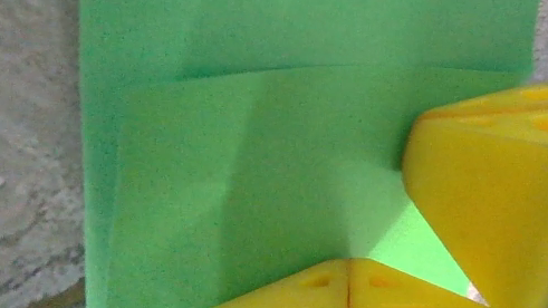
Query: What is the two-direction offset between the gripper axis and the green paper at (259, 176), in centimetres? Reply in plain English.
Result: It needs 1.5 cm to the left and 3.2 cm up.
